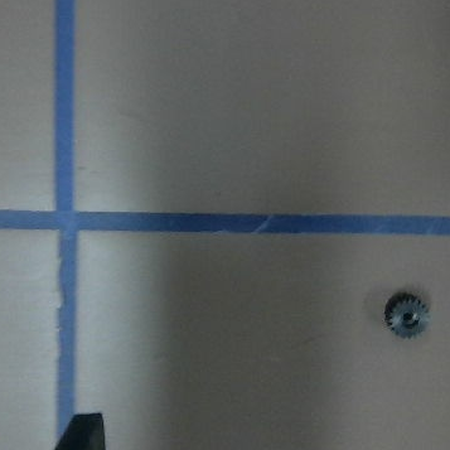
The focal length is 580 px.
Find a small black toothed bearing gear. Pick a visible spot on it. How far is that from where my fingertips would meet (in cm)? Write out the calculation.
Where the fingertips would meet: at (279, 422), depth: about 16.0 cm
Small black toothed bearing gear: at (405, 310), depth: about 31.0 cm
Forward = object depth - fingertip depth = 31.0 - 16.0 = 15.0 cm
Right of the fingertips: about 7.8 cm
Down from the fingertips: about -0.6 cm
Straight-line distance = sqrt(forward^2 + right^2 + down^2) = sqrt(15.0^2 + 7.8^2 + (-0.6)^2) = 16.9 cm
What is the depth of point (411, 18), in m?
0.292
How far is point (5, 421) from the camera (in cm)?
32.1
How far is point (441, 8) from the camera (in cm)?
29.1
